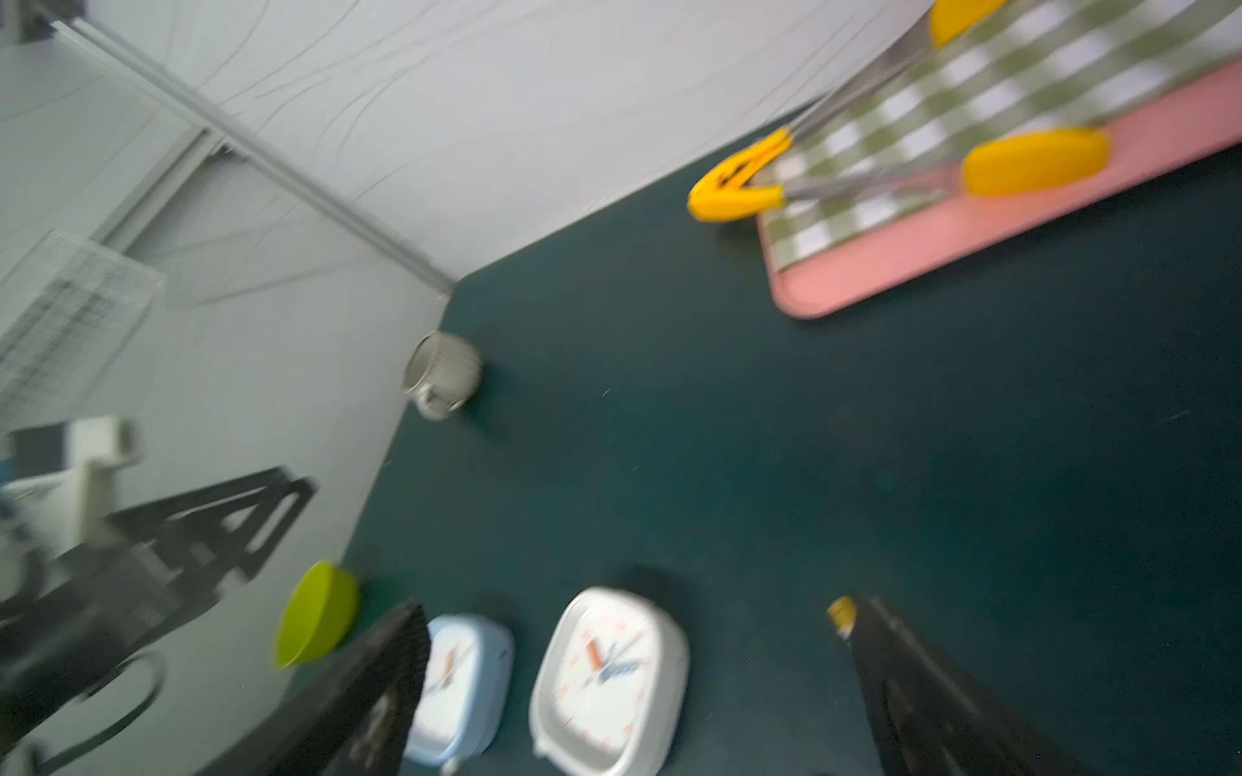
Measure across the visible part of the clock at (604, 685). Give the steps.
Actual size ≈ 9.8 cm
Edge pixels: (540, 668), (680, 706)
Size in the image = √((680 - 540)² + (706 - 668)²) = 145 px
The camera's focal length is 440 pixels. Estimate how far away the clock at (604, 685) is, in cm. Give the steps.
Distance from the camera = focal length · actual size / size in the image = 440 · 9.8 / 145 = 29.7 cm
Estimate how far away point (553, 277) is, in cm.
64.6
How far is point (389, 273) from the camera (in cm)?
81.0
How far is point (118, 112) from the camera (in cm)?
57.8
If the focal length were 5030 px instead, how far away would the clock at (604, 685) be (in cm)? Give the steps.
Distance from the camera = focal length · actual size / size in the image = 5030 · 9.8 / 145 = 340.0 cm
